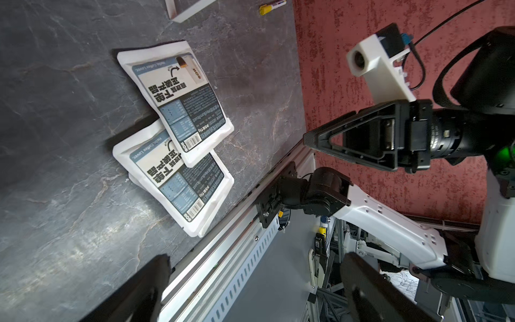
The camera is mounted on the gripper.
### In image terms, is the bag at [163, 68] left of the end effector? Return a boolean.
True

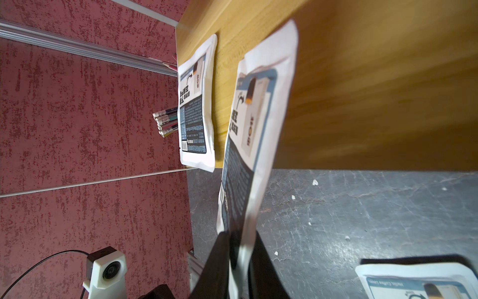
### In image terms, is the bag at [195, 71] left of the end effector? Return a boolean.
True

